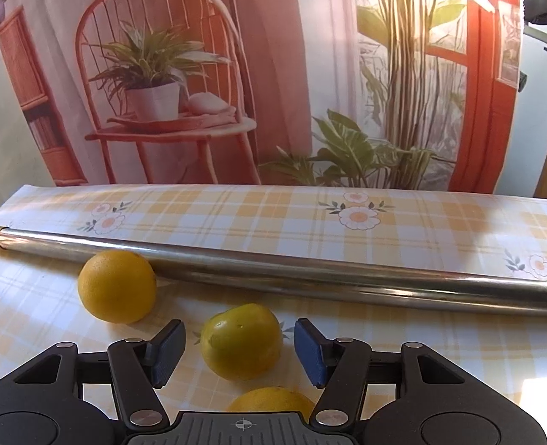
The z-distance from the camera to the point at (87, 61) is 57.4 centimeters.
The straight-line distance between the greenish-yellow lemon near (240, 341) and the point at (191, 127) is 57.3 centimeters.
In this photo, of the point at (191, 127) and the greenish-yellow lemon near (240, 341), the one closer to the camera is the greenish-yellow lemon near (240, 341).
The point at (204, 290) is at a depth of 23.6 centimeters.
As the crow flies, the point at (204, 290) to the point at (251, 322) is 8.2 centimeters.
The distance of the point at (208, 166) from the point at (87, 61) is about 39.4 centimeters.
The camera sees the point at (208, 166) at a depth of 69.4 centimeters.
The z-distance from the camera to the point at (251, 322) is 16.4 centimeters.
